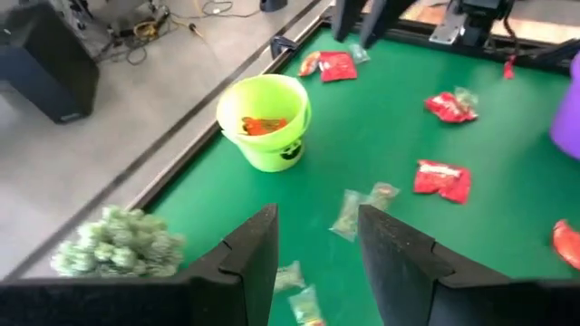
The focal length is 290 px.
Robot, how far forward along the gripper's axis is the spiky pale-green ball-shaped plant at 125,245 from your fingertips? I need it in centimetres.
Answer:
19.3 centimetres.
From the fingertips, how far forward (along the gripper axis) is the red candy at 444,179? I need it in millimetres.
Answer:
332 millimetres.
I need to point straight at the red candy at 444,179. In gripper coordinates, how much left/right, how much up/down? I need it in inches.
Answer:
9.0 inches right / 4.8 inches down.
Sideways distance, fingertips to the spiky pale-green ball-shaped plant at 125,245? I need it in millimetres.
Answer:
208 millimetres left.
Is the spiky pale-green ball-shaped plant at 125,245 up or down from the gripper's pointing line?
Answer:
Down.
